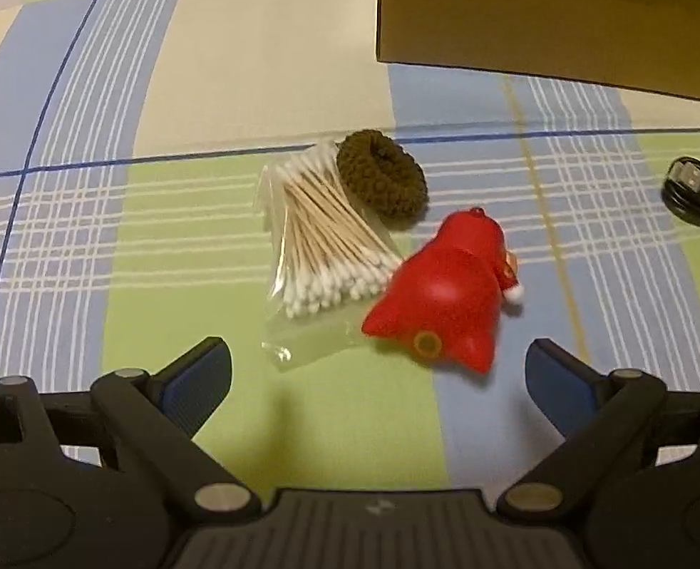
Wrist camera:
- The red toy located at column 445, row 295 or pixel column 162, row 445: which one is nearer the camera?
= pixel column 162, row 445
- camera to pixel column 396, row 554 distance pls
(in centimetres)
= 5.5
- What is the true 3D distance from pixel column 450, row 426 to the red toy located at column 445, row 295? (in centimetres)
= 5.8
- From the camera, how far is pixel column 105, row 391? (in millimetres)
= 91
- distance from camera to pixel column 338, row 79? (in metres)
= 0.287
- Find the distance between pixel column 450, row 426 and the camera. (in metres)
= 0.211
